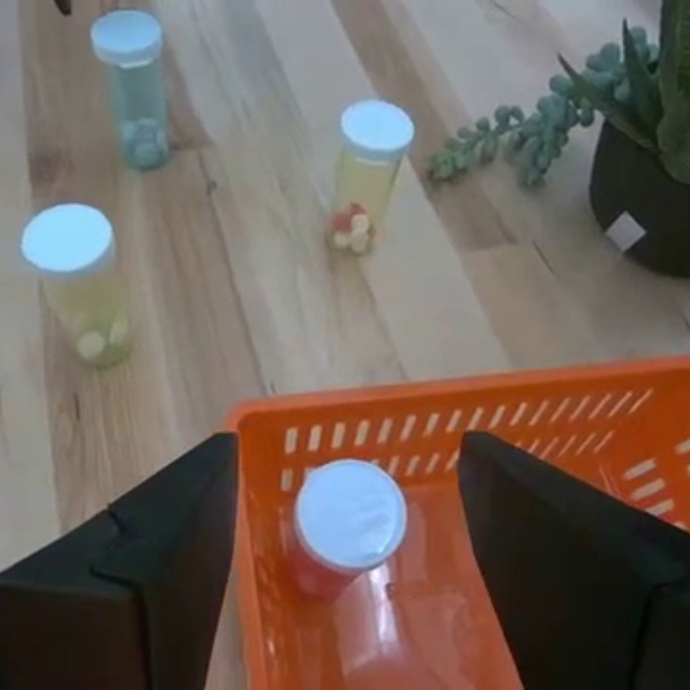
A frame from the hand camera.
How much lateral travel brings the tool tip in line with the basket seen at (644, 424)? Answer in cm. Round it.
right by 11 cm

Relative to the gripper's current aim, how far over and up or down is the pink bottle seen at (351, 510)? Answer in cm. Round it.
right by 0 cm, down by 3 cm

The pink bottle seen at (351, 510) — how far ahead of the fingertips along the approach axis? Answer in cm. Round it.
3 cm

